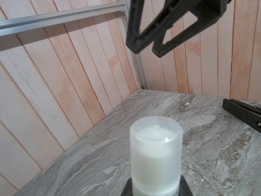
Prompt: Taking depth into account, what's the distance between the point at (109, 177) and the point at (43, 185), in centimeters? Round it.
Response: 20 centimeters

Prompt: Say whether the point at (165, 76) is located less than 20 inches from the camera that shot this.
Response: No

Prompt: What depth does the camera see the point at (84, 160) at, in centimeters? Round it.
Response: 50 centimeters

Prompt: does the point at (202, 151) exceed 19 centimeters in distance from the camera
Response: Yes

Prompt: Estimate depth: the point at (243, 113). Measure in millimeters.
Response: 401 millimeters

